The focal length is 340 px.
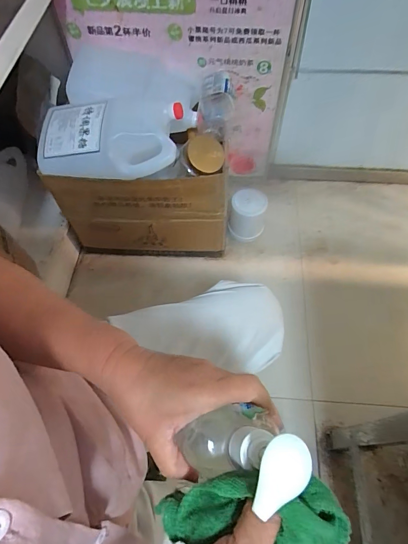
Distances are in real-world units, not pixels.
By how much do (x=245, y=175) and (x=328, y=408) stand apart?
805 millimetres

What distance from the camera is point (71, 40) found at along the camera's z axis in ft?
2.943

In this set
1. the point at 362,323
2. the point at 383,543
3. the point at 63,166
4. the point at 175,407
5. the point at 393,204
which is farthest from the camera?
the point at 393,204

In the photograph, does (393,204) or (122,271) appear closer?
(122,271)

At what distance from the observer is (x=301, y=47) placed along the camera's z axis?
958 mm

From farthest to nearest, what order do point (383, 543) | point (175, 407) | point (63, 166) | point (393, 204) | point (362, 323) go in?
point (393, 204) → point (362, 323) → point (63, 166) → point (383, 543) → point (175, 407)

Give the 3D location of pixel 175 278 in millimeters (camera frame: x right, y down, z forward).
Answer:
(-94, 20, 1098)

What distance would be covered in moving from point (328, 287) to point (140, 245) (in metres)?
0.601

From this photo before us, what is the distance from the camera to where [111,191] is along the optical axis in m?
0.833

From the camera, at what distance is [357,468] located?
25.07 inches

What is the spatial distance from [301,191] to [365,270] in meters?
0.366

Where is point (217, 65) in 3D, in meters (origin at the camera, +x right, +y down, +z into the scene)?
(0.037, -0.569, 0.933)

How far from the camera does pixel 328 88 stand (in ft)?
3.519

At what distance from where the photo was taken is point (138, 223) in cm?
94.6

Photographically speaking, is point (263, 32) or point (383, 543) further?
point (263, 32)

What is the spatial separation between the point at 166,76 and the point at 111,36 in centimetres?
16.8

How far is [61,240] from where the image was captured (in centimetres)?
98.1

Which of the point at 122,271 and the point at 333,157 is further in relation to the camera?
the point at 333,157

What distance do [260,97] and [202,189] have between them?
400mm

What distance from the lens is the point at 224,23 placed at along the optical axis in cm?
86.2

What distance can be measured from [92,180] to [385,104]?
99.8 centimetres

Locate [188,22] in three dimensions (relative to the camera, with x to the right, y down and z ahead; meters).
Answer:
(-0.039, -0.630, 0.856)

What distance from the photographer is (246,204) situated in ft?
3.370
